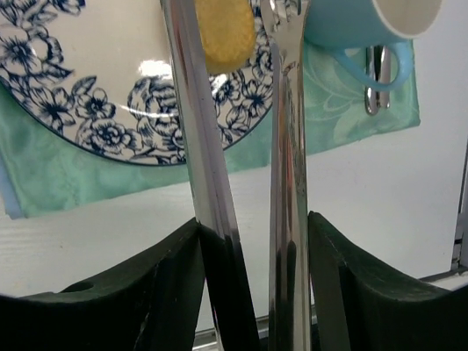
Q: Does the end effector have to travel left to line up with the green cloth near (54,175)?
A: Yes
Q: What's the along-axis gap between the gripper tips and the green cloth?
A: Roughly 7.2 centimeters ahead of the tips.
Q: Is the blue-flowered plate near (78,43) less than 7.8 centimeters away from the gripper tips or not?
A: No
Q: How far should the hand move laterally to line up with the light blue cup?
A: 7.0 centimeters to the right, approximately.
